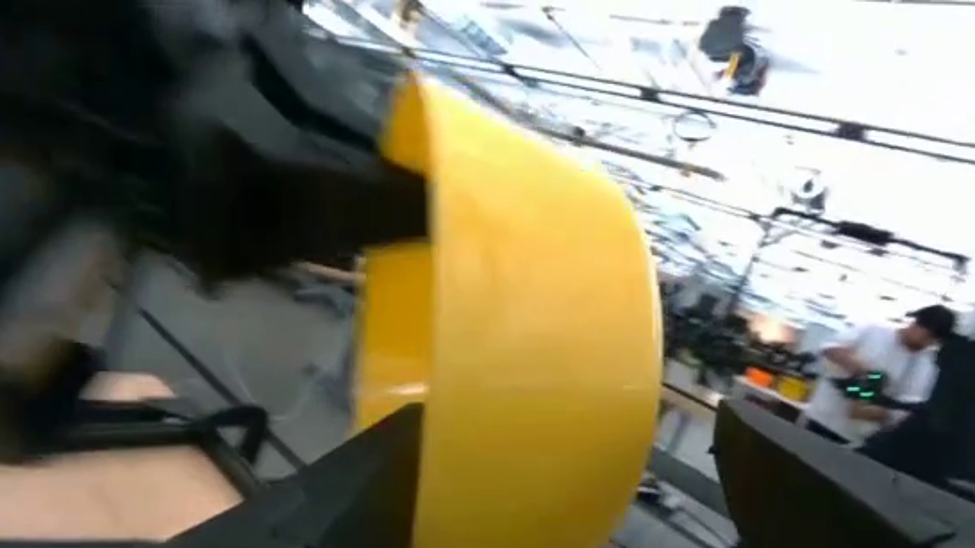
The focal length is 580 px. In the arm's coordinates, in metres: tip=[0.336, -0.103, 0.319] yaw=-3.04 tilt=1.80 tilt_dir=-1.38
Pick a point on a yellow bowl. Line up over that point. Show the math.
Yellow bowl: pixel (509, 340)
Where the gripper would land: (566, 423)
Gap right in the image ≈ -0.016 m
Gap up in the image ≈ -0.012 m, after correcting for the viewing angle (in raw pixels, the point is above the landing spot)
Image right, in the arm's axes = (cos(yaw), sin(yaw)) = (cos(-3.04), sin(-3.04)) = (-0.995, -0.101)
Image up, in the arm's axes = (-sin(yaw), cos(yaw)) = (0.101, -0.995)
Move = gap right · image right + gap up · image up = -0.016 · (-0.995, -0.101) + (-0.012) · (0.101, -0.995) = (0.015, 0.014) m
Goal = tip + move = (0.336, -0.103) + (0.015, 0.014) = (0.351, -0.089) m
Distance to move = √(0.015² + 0.014²) = 0.021 m
Lined up to begin with (within 0.02 m)? 0.021 ≥ 0.02, so no
